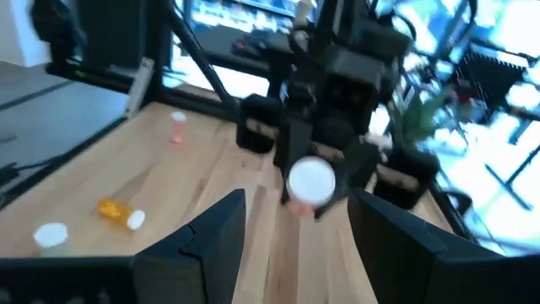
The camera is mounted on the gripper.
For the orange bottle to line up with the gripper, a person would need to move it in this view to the right.
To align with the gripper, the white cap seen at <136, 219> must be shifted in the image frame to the right.
